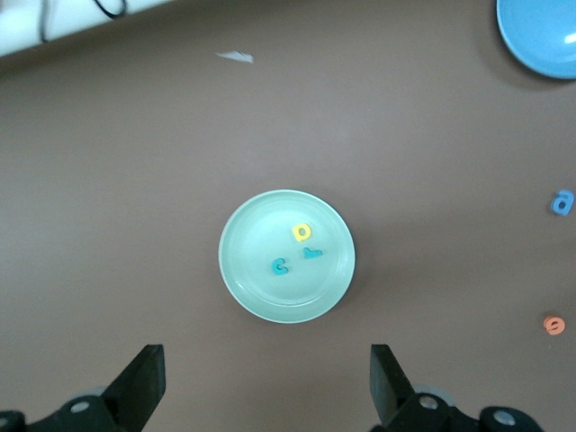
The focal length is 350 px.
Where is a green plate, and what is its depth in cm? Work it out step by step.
Position in the image: (286, 258)
Opposite edges: (219, 256), (354, 256)
Apparent size = 354 − 219 = 135 px
Real size ≈ 19.7 cm
Depth = focal length × real size / apparent size = 350 × 19.7 / 135 = 51.1 cm
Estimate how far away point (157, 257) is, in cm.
54.6
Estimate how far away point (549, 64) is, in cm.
47.1
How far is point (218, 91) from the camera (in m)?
0.514
